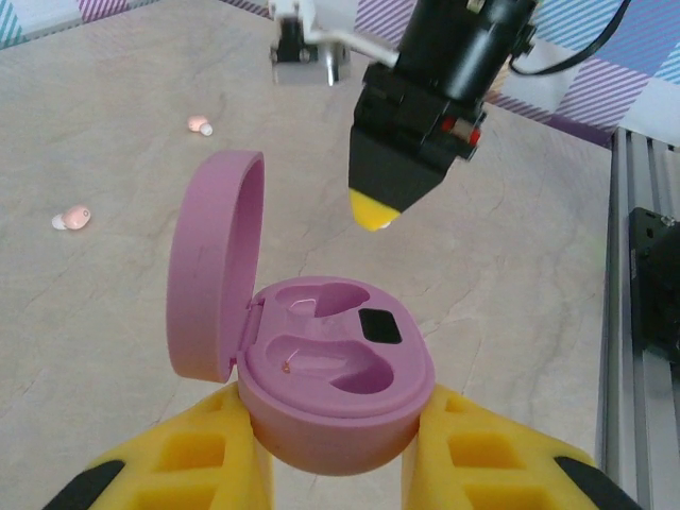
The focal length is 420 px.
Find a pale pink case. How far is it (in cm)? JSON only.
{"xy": [329, 353], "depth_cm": 8.6}
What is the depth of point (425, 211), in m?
0.41
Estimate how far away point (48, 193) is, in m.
0.35
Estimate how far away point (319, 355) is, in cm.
8.6
